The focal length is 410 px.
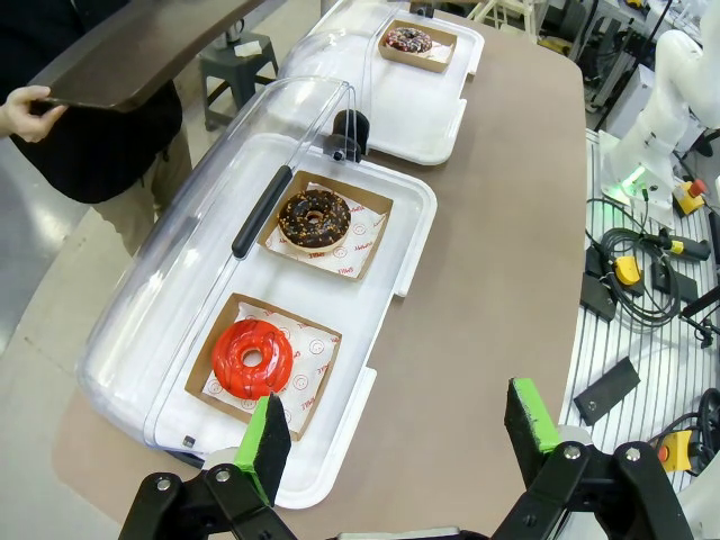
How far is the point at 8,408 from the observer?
3.355 ft

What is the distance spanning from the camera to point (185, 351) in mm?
439

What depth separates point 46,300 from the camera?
1229mm

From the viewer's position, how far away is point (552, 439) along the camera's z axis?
106mm

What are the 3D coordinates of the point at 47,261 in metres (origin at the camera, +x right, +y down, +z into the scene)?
(-1.192, -0.068, 1.294)

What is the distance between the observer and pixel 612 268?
2.227 feet

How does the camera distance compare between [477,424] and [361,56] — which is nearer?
[477,424]

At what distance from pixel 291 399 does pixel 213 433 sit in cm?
9.5

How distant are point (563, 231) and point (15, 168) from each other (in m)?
2.214

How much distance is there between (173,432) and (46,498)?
44.40 inches

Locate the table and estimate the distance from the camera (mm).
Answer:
(495, 258), 608 mm

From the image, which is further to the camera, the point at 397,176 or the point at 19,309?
the point at 19,309

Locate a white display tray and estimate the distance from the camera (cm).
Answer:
[416,224], 55.6 cm

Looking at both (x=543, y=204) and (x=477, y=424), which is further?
(x=543, y=204)

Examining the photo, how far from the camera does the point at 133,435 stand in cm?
38.5

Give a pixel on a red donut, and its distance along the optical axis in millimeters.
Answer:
(251, 358), 444 millimeters

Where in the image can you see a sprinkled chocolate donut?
[407,42]

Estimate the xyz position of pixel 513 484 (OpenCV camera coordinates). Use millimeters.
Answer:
(205, 259, 442)

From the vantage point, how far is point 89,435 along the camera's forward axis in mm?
396

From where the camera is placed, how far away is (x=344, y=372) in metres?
0.469

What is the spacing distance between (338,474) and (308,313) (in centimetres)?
19.2
